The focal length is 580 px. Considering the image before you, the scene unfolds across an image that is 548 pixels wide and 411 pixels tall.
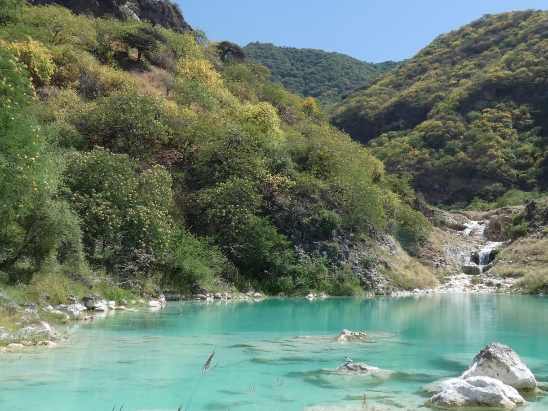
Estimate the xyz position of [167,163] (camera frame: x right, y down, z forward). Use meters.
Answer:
(-5.21, -2.07, 29.92)

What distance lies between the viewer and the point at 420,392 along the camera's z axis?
787 cm

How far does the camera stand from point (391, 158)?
7189 centimetres

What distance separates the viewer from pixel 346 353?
1157 centimetres

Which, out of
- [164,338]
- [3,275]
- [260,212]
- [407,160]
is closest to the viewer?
[164,338]

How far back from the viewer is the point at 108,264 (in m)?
22.4

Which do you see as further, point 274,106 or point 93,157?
point 274,106

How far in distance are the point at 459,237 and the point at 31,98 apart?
126 ft

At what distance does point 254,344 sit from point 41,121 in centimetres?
1790

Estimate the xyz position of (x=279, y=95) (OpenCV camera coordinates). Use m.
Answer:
(0.65, -8.54, 45.93)

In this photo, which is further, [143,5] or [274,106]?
[143,5]

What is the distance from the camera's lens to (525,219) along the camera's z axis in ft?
142

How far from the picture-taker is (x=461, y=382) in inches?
290

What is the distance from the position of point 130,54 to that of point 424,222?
75.8 ft

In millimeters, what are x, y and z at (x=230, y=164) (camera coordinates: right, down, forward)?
(-2080, -2044, 30079)

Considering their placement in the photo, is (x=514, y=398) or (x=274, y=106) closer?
(x=514, y=398)

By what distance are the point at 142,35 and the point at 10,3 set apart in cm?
814

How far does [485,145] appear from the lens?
67399mm

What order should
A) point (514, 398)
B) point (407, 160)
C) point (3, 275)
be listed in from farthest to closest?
point (407, 160) > point (3, 275) > point (514, 398)

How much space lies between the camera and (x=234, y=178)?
29.3 m

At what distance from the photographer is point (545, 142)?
66.5 metres

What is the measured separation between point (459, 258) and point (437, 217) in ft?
24.8

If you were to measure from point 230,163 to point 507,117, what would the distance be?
53051mm
